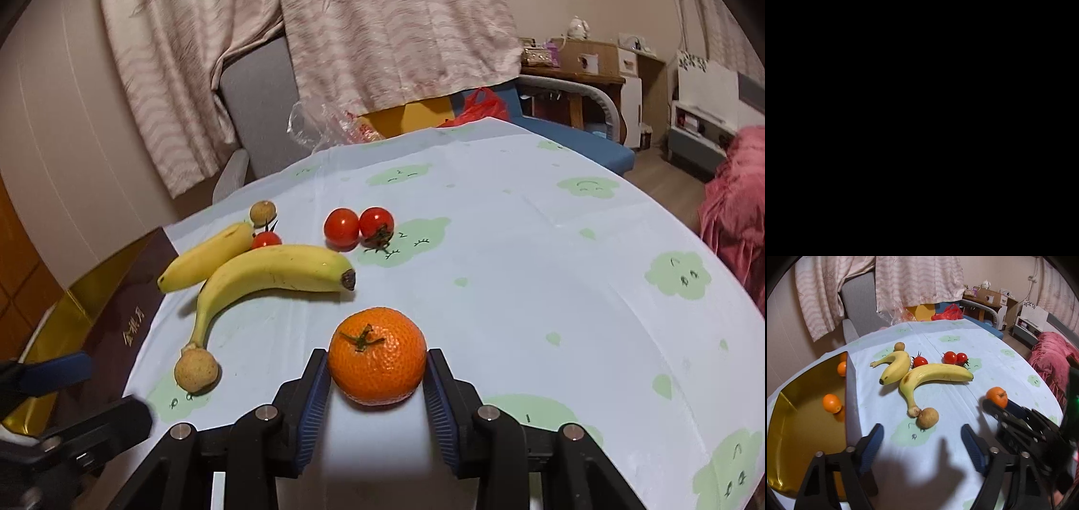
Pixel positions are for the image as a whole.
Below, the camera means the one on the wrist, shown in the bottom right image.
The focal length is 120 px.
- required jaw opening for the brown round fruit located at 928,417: 3.3 cm.
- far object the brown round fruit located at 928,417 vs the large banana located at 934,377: The large banana.
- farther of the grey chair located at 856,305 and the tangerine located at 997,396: The grey chair.
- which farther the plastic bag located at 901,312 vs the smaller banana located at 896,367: The plastic bag.
